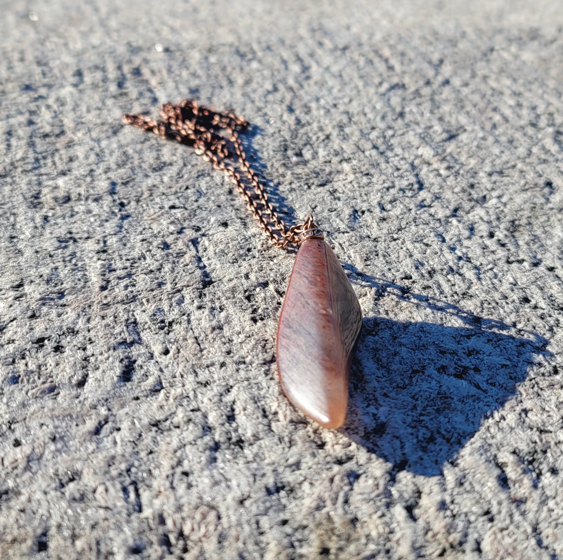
The necklace located at (310, 280) is at a depth of 7.6in.
